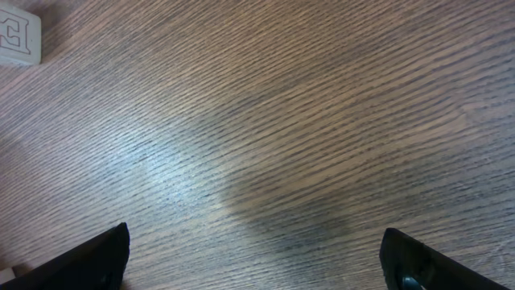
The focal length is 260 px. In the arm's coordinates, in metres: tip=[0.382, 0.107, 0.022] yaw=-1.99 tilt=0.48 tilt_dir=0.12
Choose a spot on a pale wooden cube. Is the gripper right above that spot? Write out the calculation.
Pale wooden cube: pixel (20, 23)
Where the gripper would land: (272, 214)
Gap right in the picture ≈ -0.154 m
Gap up in the picture ≈ 0.105 m
Picture right, in the arm's axes = (cos(yaw), sin(yaw)) = (cos(-1.99), sin(-1.99)) = (-0.407, -0.913)
Picture up, in the arm's axes = (-sin(yaw), cos(yaw)) = (0.913, -0.407)
Move = gap right · picture right + gap up · picture up = -0.154 · (-0.407, -0.913) + 0.105 · (0.913, -0.407) = (0.159, 0.098) m
New position = tip + move = (0.382, 0.107) + (0.159, 0.098) = (0.541, 0.205) m
Length of the move = √(0.159² + 0.098²) = 0.187 m
Lined up (within 0.02 m)? 0.187 ≥ 0.02, so no
